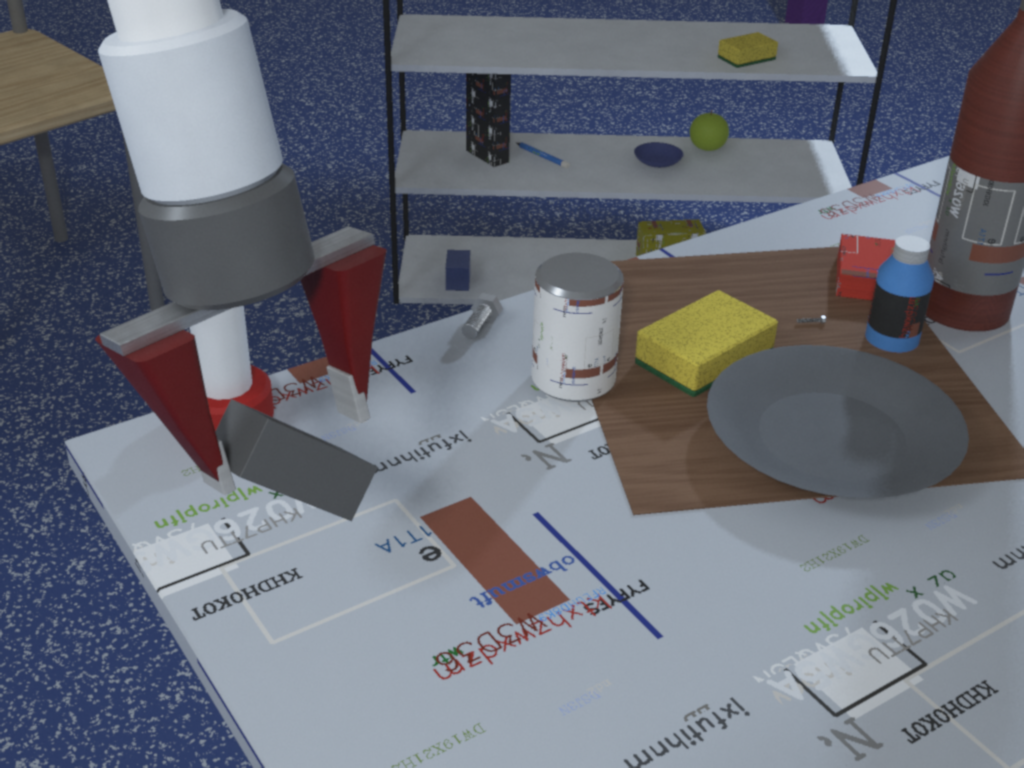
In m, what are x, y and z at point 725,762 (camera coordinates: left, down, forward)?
(-0.134, 0.238, 0.835)

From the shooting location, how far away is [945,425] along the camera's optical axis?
1.10 m

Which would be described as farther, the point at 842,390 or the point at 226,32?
the point at 842,390

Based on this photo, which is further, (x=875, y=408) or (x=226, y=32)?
(x=875, y=408)

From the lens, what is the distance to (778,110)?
349.9cm

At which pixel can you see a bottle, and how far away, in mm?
[901,297], 1189 mm

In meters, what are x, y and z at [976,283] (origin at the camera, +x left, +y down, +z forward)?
(-0.429, -0.093, 1.227)

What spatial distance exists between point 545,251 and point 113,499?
1.88 metres

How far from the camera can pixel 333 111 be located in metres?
3.44

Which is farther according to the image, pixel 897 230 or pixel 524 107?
pixel 524 107

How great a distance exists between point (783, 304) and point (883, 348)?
0.362ft

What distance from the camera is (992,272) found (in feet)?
4.00

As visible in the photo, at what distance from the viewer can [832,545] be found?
1005 millimetres

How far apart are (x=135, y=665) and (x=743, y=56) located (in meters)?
1.47

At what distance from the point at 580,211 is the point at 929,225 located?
5.321ft

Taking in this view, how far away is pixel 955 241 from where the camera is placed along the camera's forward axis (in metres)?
1.22

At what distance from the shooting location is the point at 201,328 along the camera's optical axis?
3.431 ft

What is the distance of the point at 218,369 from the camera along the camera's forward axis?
1.07 metres

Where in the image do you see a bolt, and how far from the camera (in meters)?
(482,315), 1.227 meters
